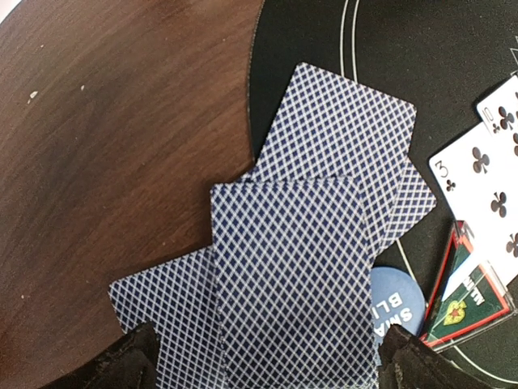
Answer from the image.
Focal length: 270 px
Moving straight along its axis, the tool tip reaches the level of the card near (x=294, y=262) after 2.5 cm.
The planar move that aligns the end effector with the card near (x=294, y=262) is 1.0 cm to the right and 2.0 cm up.
